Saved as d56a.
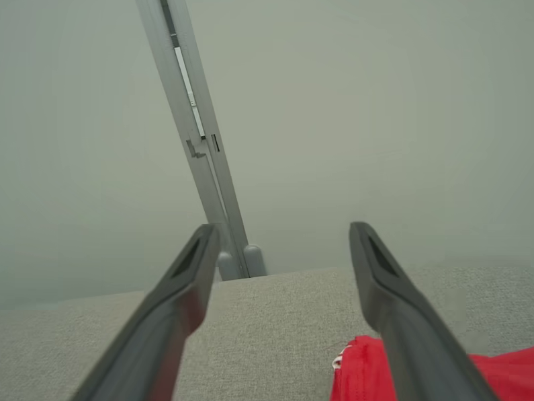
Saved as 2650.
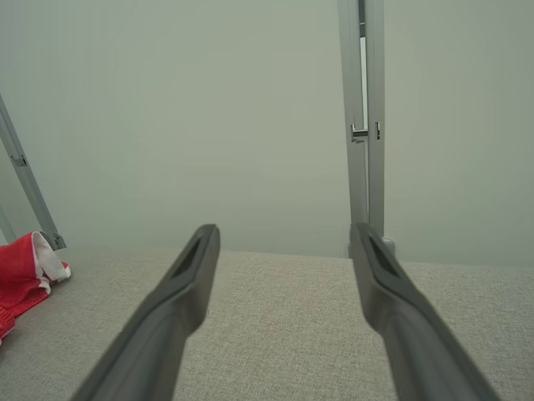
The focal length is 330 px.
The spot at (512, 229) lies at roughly 601 mm from the camera.
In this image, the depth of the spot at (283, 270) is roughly 433 mm.
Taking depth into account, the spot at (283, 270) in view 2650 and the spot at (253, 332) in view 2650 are 120 mm apart.
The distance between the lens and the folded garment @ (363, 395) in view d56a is 215 mm.
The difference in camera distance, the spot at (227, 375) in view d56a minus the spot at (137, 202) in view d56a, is -372 mm.
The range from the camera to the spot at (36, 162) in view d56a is 628 mm.
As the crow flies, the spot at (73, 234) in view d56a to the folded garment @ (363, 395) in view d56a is 674 mm.
